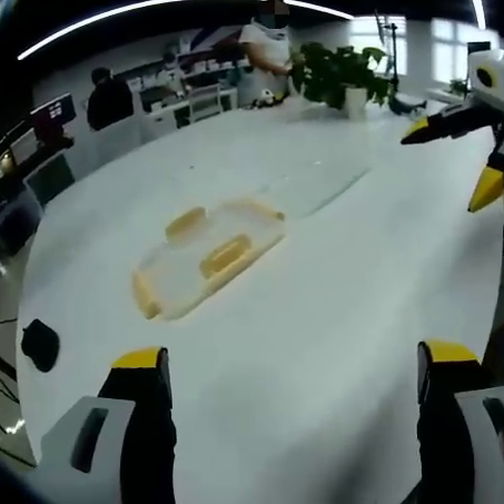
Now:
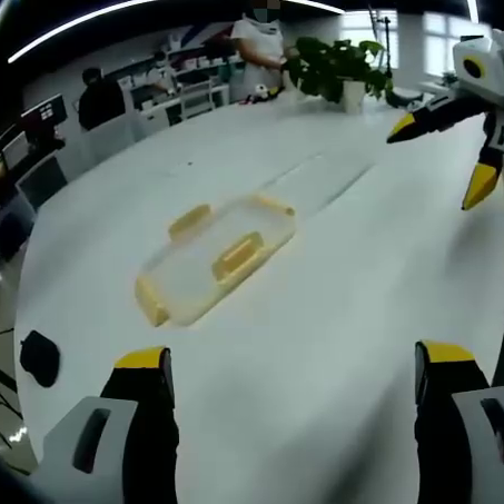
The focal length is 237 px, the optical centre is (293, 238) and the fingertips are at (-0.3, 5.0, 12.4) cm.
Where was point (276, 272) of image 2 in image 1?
[262, 272]
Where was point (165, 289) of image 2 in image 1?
[157, 286]
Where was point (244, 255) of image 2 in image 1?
[231, 256]
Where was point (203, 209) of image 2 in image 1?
[198, 211]
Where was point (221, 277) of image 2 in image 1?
[209, 276]
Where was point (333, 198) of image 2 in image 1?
[325, 203]
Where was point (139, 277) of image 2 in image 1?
[136, 274]
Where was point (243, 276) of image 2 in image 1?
[230, 275]
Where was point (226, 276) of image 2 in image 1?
[213, 275]
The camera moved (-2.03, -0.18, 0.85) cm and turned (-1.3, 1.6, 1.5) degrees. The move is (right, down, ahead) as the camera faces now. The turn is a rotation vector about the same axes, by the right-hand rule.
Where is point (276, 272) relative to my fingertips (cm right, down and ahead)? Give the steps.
Match in image 1: (262, 272)
Lens distortion: small
With the camera's turn undone = (262, 272) rotated by (1.3, -1.6, -1.5) degrees = (256, 268)
Disparity in x = 256 − 276 = -20 px
Pixels from centre = 256 − 293 = -37 px
Depth = (focal length × move right − pixels from centre × move ahead) ÷ disparity = (237 × (-2.03) − (-37) × 0.85) ÷ (-20) = (-481.11 − (-31.45)) ÷ (-20) = -449.66 ÷ (-20) = 22.5 cm
Right of the camera = (x − centre x) × depth ÷ focal length = (276 − 293) × 22.5 ÷ 237 = -1.6 cm
Down from the camera = (y − centre y) × depth ÷ focal length = (272 − 238) × 22.5 ÷ 237 = 3.2 cm
From the fingertips = (right, down, depth) − fingertips = (-1.6, 3.2, 22.5) − (-0.3, 5.0, 12.4) = (-1.3, -1.8, 10.1) cm
Would closing now pinch that exact spot? no
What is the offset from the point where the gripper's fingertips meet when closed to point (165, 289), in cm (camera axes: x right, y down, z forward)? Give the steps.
Match in image 1: (157, 286)
Lens distortion: too large to triangulate
Depth by eye ≈ 21.7 cm
Right of the camera ≈ -13.4 cm
Down from the camera ≈ 5.3 cm
From the fingertips = (right, down, depth) − fingertips = (-13.4, 5.3, 21.7) − (-0.3, 5.0, 12.4) = (-13.1, 0.3, 9.3) cm
Would closing now pinch that exact spot? no
